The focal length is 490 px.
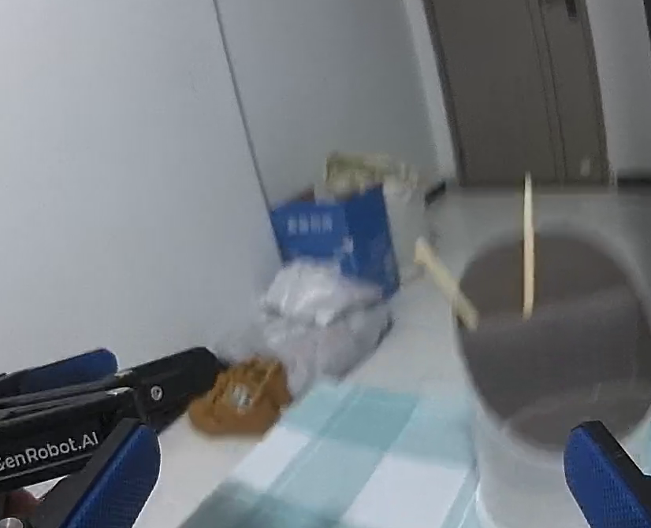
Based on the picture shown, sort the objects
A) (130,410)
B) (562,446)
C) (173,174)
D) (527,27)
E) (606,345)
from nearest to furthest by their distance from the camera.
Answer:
1. (130,410)
2. (562,446)
3. (606,345)
4. (173,174)
5. (527,27)

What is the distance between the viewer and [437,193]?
8.636 feet

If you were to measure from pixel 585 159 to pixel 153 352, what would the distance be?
2159 mm

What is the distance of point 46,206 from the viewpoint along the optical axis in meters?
0.97

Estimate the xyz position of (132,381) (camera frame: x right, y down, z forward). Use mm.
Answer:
(-61, 36, 142)

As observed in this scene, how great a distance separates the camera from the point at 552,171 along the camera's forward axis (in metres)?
2.33

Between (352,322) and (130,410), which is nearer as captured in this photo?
(130,410)

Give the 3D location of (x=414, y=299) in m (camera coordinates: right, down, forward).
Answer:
(0.287, 0.115, 1.563)

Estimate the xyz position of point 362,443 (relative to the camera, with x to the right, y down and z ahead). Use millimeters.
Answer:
(29, 147, 382)

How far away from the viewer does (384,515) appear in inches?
11.95

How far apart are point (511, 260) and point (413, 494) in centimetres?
18.0

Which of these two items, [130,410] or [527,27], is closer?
[130,410]

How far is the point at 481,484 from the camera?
0.928ft

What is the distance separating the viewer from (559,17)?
1.96m

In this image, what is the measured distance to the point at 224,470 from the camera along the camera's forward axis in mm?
1000

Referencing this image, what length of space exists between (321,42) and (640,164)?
1.61 metres

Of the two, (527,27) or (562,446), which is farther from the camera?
(527,27)

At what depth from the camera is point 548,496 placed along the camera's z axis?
0.21 metres

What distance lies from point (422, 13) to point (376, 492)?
2.54 metres

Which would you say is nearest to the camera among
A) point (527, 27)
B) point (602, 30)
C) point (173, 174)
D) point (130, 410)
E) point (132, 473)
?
point (132, 473)

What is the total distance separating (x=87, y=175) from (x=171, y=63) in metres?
0.41

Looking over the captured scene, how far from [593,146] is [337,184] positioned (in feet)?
4.57

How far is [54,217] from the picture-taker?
0.99 metres
